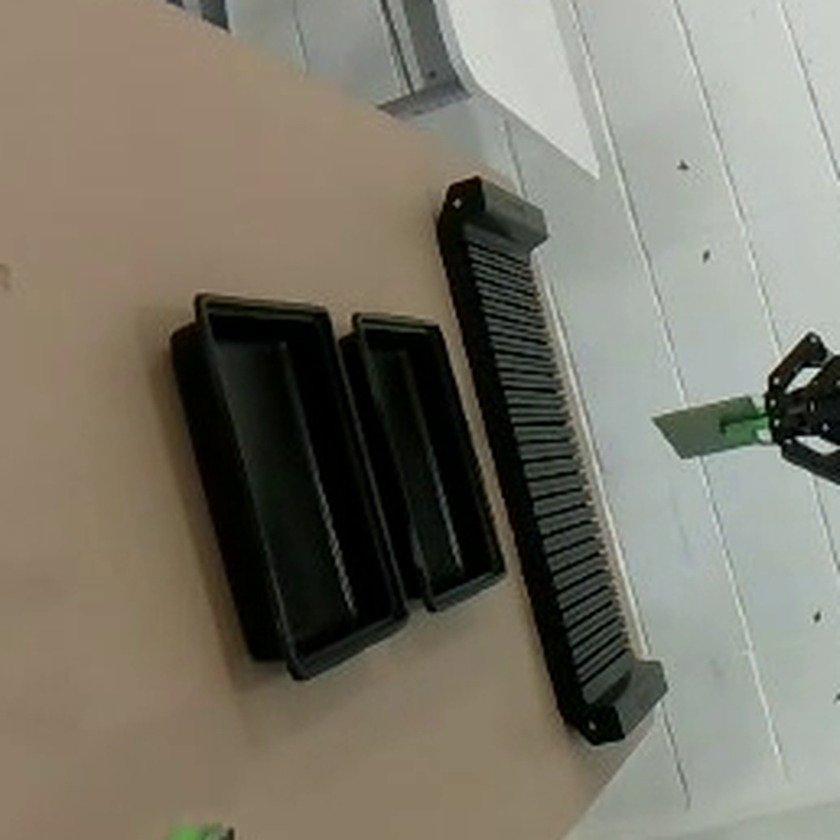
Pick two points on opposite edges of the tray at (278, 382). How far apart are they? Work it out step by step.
Actual size ~ 18.9 cm
Opposite edges: (240, 300), (335, 663)
Apparent size = sqrt((335 - 240)**2 + (663 - 300)**2) = 375 px
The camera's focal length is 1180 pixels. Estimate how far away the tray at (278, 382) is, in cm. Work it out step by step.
Depth = focal length * actual size / apparent size = 1180 * 18.9 / 375 = 59.5 cm
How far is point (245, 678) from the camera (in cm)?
54.1
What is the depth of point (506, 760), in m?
0.810
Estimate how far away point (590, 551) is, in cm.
105.7
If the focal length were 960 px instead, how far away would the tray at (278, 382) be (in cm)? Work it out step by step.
Depth = focal length * actual size / apparent size = 960 * 18.9 / 375 = 48.4 cm
